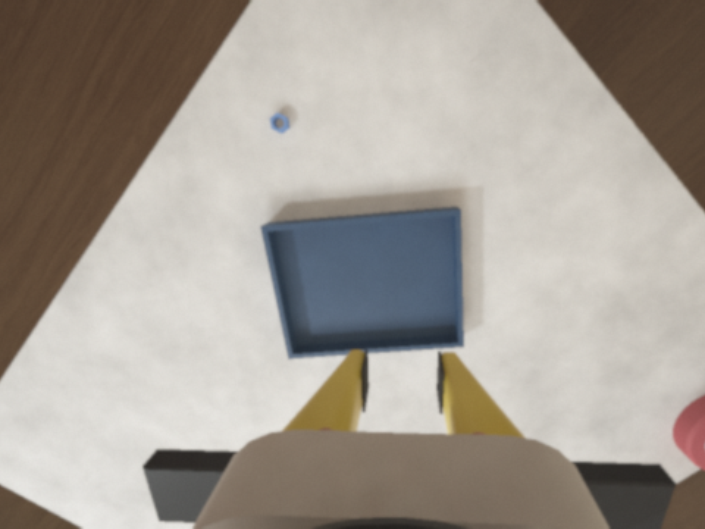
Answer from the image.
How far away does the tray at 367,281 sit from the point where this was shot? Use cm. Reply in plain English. The depth is 30.2 cm.
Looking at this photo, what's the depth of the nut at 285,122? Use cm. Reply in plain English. Estimated at 26.6 cm.
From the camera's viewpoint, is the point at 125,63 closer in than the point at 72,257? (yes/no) Yes.
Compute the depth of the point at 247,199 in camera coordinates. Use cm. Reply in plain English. Roughly 29.6 cm from the viewpoint.
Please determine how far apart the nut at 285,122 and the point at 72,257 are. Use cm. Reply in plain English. My estimate is 150.7 cm.
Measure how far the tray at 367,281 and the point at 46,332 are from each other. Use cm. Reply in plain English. That's roughly 32.1 cm.
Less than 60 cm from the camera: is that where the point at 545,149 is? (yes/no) Yes.
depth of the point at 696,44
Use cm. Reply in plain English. Roughly 89.4 cm.
